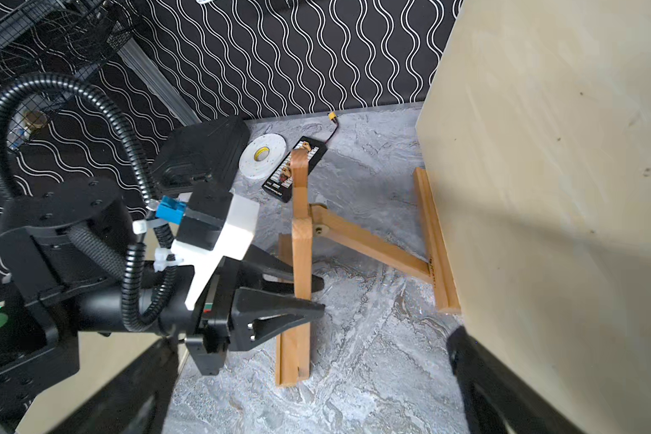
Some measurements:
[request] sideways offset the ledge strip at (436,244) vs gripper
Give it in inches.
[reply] right: 5.7 inches
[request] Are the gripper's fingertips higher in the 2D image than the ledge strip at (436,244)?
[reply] no
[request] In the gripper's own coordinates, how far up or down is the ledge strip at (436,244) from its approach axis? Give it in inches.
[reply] down: 4.8 inches
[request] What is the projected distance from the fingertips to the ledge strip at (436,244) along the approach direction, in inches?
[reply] 9.0 inches
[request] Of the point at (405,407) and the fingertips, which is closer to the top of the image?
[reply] the fingertips
